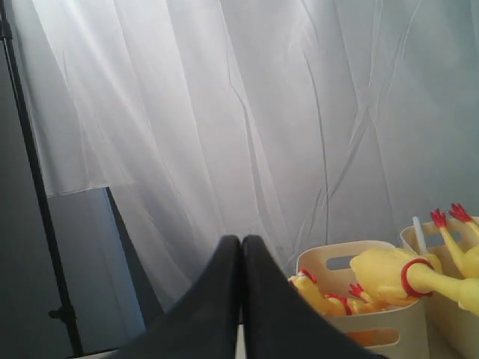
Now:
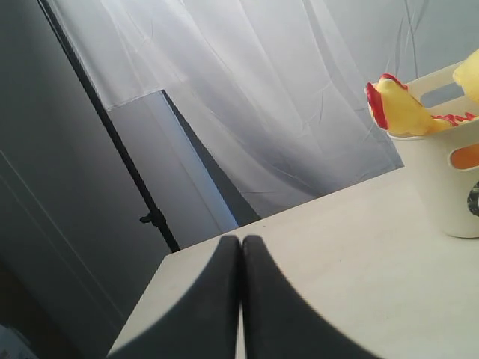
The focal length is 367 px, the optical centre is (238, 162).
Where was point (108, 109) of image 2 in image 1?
[49, 196]
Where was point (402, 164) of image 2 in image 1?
hidden
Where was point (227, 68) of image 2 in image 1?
[174, 185]
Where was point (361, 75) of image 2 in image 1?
[284, 222]
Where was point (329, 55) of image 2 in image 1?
[262, 198]
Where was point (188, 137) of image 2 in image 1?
[119, 232]
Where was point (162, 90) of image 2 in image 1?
[107, 187]
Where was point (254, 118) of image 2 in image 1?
[188, 233]
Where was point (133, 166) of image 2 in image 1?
[58, 258]
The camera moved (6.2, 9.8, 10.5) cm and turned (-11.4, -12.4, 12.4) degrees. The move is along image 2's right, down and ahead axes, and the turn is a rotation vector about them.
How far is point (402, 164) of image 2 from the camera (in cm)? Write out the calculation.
Match in image 1: hidden, so can't triangulate
Depth: about 83.3 cm
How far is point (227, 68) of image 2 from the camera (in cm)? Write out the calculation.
Match in image 1: (174, 185)
Lens distortion: small
Without the rotation = (174, 185) rotated by (11.4, 12.4, -12.4) degrees = (252, 117)
Disparity in y = 117 - 68 = 49 px
Pixels from centre = 117 - 162 = -45 px
Depth = (focal length * move down - pixels from centre * move ahead) / disparity = (367 * 9.8 - (-45) * 10.5) / 49 = (3596.6 - (-472.5)) / 49 = 4069.1 / 49 = 83.0 cm
